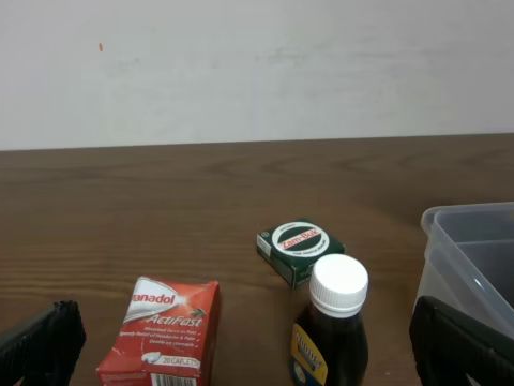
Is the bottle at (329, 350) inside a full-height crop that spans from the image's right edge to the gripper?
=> yes
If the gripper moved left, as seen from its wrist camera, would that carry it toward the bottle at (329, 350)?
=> no
